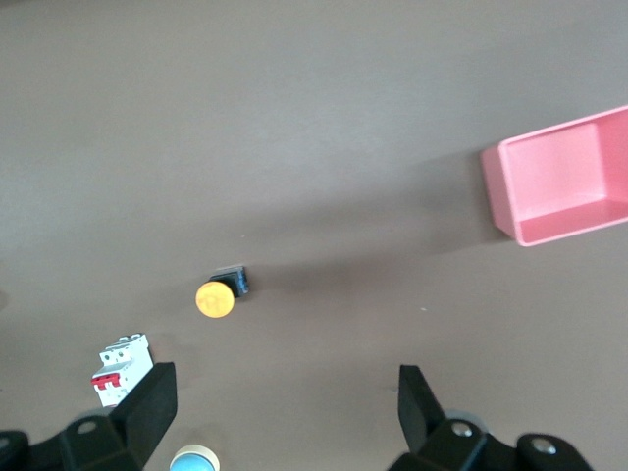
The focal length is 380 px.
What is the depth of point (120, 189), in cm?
46.7
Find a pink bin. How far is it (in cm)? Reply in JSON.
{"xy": [556, 179], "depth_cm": 44.3}
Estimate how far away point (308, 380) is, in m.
0.496
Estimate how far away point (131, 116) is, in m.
0.451
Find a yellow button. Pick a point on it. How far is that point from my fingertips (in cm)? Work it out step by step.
Where the fingertips would meet: pixel (291, 375), depth ≈ 16.4 cm
Yellow button: pixel (214, 296), depth ≈ 38.9 cm
Ahead = object depth − fingertip depth = 38.9 − 16.4 = 22.5 cm
Right of the fingertips ≈ -9.4 cm
Down from the fingertips ≈ 0.2 cm
Total distance = √(ahead² + right² + down²) = √(22.5² + (-9.4)² + 0.2²) = 24.4 cm
